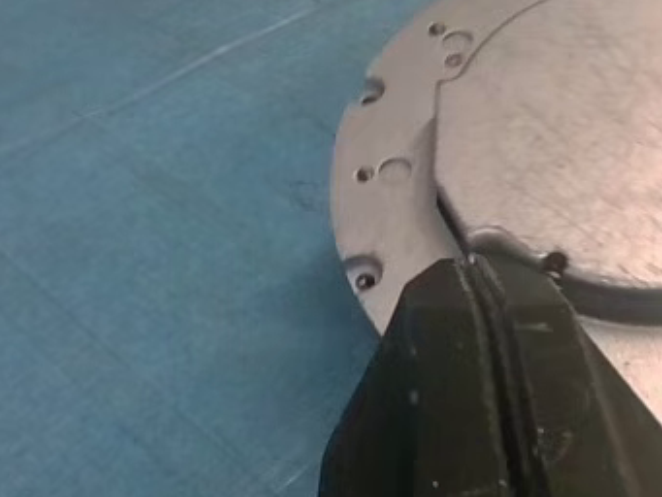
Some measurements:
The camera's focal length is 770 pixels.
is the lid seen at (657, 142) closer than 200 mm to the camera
Yes
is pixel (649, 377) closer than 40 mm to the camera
No
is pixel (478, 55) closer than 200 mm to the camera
Yes
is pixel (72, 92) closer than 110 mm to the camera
No
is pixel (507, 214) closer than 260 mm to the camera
Yes
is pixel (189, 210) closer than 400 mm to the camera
Yes
